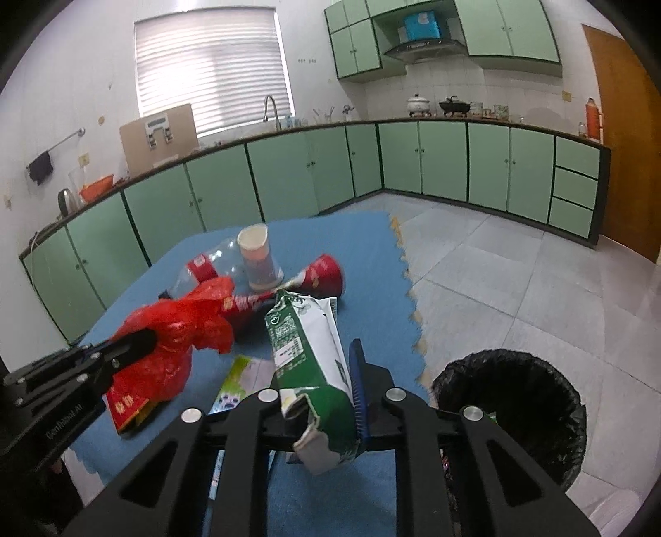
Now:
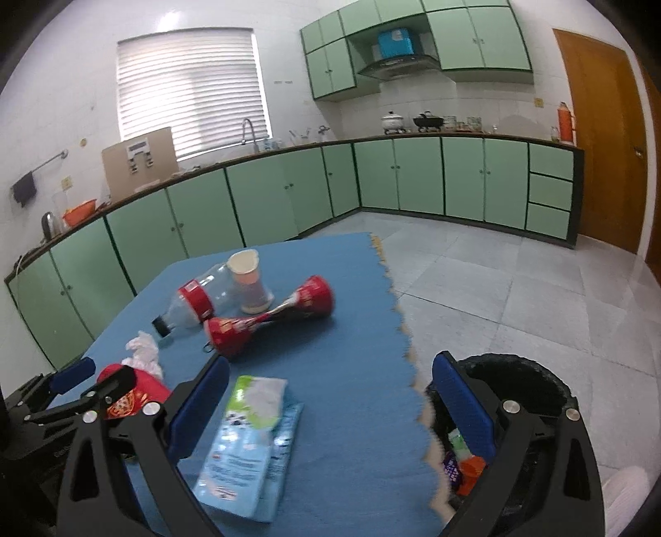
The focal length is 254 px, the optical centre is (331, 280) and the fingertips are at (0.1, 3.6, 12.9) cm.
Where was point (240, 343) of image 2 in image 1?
[242, 321]
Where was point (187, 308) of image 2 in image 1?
[193, 283]
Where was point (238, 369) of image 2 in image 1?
[240, 349]
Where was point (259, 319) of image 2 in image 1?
[262, 297]
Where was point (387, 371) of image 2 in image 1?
[392, 362]
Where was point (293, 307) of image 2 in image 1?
[300, 286]
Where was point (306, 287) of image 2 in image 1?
[315, 266]
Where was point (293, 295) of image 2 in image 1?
[301, 273]
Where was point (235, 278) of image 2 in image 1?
[244, 254]
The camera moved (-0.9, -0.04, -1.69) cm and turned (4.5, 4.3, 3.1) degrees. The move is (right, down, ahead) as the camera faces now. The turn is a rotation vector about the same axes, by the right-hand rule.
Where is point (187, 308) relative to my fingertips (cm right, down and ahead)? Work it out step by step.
Match in image 1: (193, 283)
Lens distortion: too large to triangulate
Depth ≈ 30.9 cm
Right of the camera ≈ -19.9 cm
Down from the camera ≈ 3.8 cm
From the fingertips = (right, down, depth) - fingertips = (-19.9, 3.8, 30.9) - (0.1, 3.6, 12.9) = (-20.0, 0.2, 18.0) cm
Would the fingertips close on that exact spot? no
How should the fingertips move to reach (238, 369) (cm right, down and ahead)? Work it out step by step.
Match in image 1: (240, 349)
Lens distortion: too large to triangulate
Depth ≈ 24.8 cm
Right of the camera ≈ -9.9 cm
Down from the camera ≈ 9.6 cm
From the fingertips = (right, down, depth) - fingertips = (-9.9, 9.6, 24.8) - (0.1, 3.6, 12.9) = (-10.0, 6.0, 11.9) cm
Would the fingertips close on that exact spot? no
